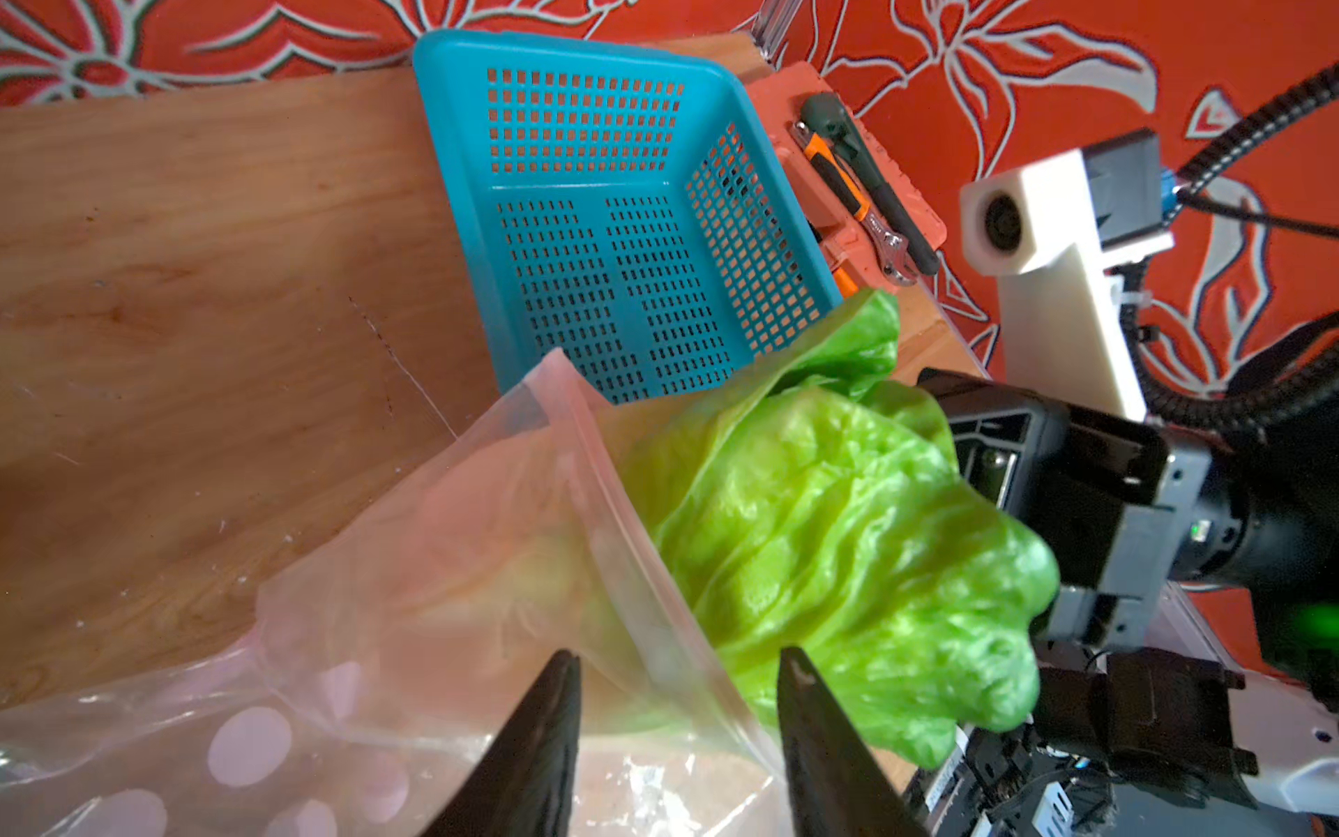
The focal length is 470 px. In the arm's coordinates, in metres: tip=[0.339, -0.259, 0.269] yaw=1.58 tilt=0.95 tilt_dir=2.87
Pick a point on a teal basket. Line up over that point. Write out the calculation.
Teal basket: pixel (644, 257)
Going straight down, the gripper lands at: (538, 643)
Error right in the image ≈ 0.061 m
Error up in the image ≈ 0.312 m
Image right, in the arm's axes = (cos(yaw), sin(yaw)) = (cos(1.58), sin(1.58)) = (-0.009, 1.000)
Image up, in the arm's axes = (-sin(yaw), cos(yaw)) = (-1.000, -0.009)
Move = error right * image right + error up * image up = 0.061 * (-0.009, 1.000) + 0.312 * (-1.000, -0.009) = (-0.313, 0.058) m
Target = tip + move = (0.339, -0.259) + (-0.313, 0.058) = (0.026, -0.201) m
Length of the move = sqrt((-0.313)^2 + 0.058^2) = 0.318 m
Lined up before the move (within 0.02 m)? 0.318 >= 0.02, so no
